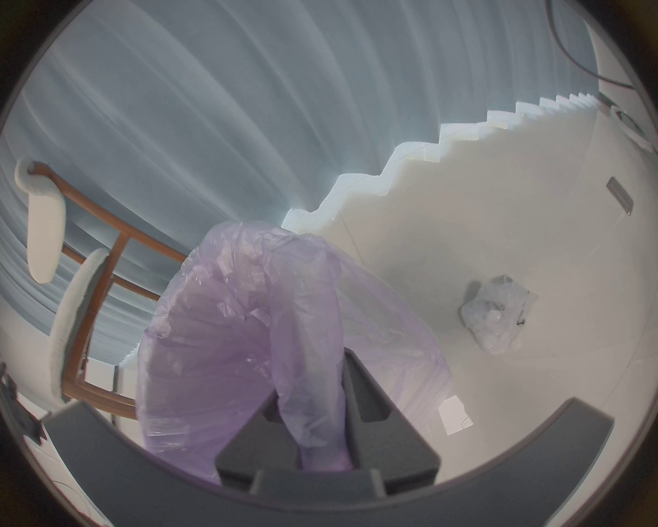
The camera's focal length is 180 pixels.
- greater camera distance (the spot at (349, 217), the spot at (293, 223)): spot at (293, 223)
- greater camera distance (the spot at (378, 265), the spot at (368, 194)): spot at (368, 194)
- camera range to the spot at (302, 146) (mm): 381
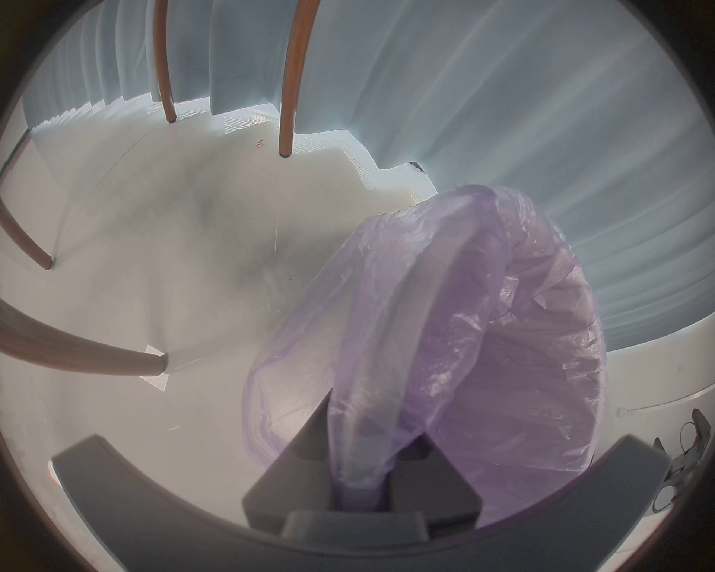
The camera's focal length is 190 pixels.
- greater camera distance (the spot at (187, 293), the spot at (303, 162)): spot at (303, 162)
- greater camera distance (the spot at (410, 125), the spot at (203, 266)): spot at (410, 125)
- camera range to the spot at (277, 218) (mm): 291
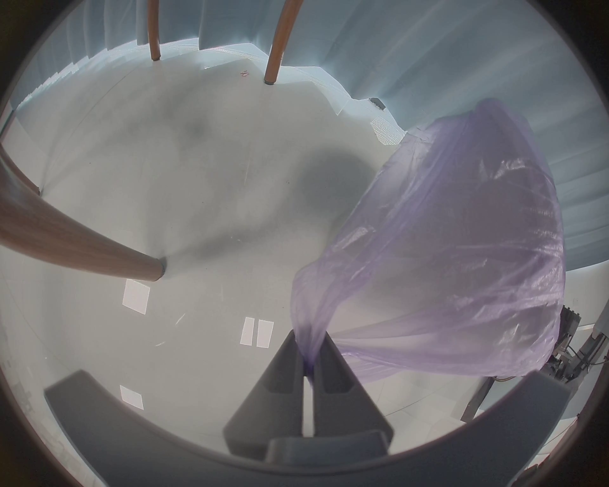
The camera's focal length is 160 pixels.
- greater camera distance (the spot at (357, 129), the spot at (235, 357)): spot at (357, 129)
- greater camera distance (the spot at (178, 295), the spot at (248, 96)): spot at (248, 96)
- camera range to the spot at (165, 173) (mm): 181
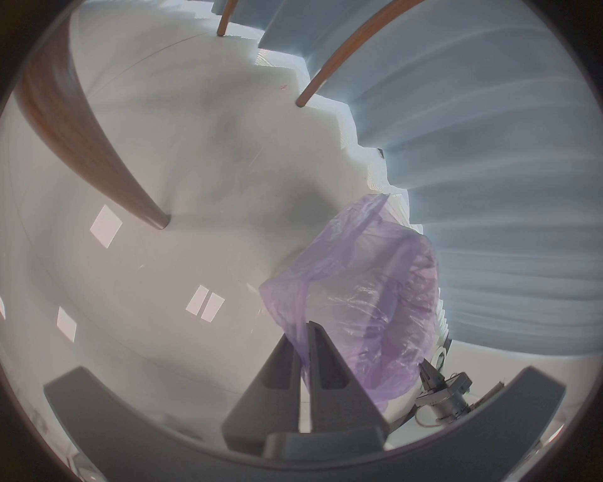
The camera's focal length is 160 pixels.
- greater camera distance (the spot at (203, 172), the spot at (151, 242)): spot at (203, 172)
- camera range to the spot at (299, 188) (mm): 355
